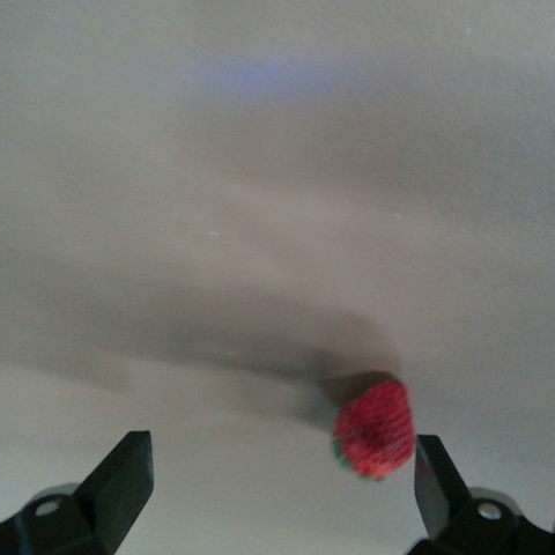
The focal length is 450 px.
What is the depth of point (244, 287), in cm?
16.3
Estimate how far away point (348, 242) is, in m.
0.153
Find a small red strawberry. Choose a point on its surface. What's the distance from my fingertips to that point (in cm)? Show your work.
Where the fingertips would meet: at (287, 442), depth ≈ 16.4 cm
Small red strawberry: at (375, 428), depth ≈ 17.0 cm
Forward = object depth - fingertip depth = 17.0 - 16.4 = 0.6 cm
Right of the fingertips ≈ 3.3 cm
Down from the fingertips ≈ -0.3 cm
Distance = sqrt(forward^2 + right^2 + down^2) = sqrt(0.6^2 + 3.3^2 + (-0.3)^2) = 3.4 cm
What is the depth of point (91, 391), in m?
0.191
